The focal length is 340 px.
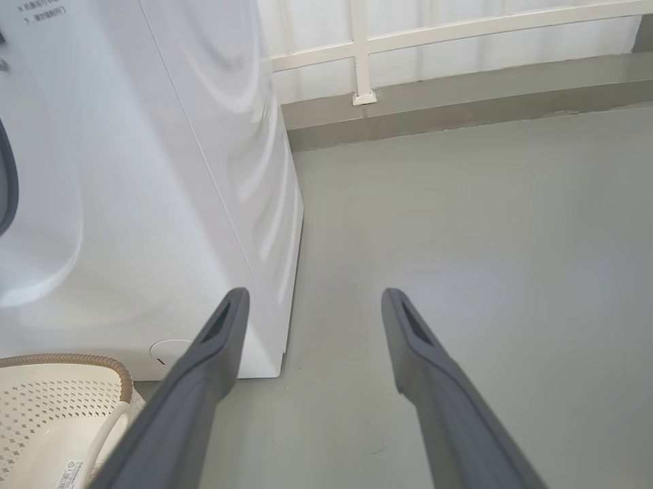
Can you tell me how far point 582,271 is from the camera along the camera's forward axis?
19.78 inches

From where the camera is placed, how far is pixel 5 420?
398 millimetres

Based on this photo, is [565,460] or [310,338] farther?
[310,338]

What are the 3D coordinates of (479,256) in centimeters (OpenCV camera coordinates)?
(24.6, 1.9, 55.7)

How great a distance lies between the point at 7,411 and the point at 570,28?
4.735ft

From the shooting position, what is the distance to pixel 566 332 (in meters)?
0.44

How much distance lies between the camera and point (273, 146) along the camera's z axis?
484 mm

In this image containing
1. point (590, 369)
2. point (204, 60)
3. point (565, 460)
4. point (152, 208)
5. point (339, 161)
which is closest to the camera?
point (152, 208)

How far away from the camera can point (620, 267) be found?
496 millimetres

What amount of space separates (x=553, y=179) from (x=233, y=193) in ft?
2.12

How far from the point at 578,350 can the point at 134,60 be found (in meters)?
0.53

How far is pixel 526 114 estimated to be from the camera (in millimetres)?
884

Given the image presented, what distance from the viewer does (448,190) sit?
27.67 inches

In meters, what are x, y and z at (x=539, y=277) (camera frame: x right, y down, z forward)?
(0.310, 0.048, 0.507)

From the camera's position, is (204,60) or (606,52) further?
(606,52)

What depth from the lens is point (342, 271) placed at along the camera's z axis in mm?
577

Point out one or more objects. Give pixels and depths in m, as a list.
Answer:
- washing machine (141, 170): 0.222 m
- rail (481, 27): 0.818 m
- grey floor (515, 238): 0.571 m
- basket (5, 421): 0.397 m

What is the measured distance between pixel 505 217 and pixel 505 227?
1.14 inches
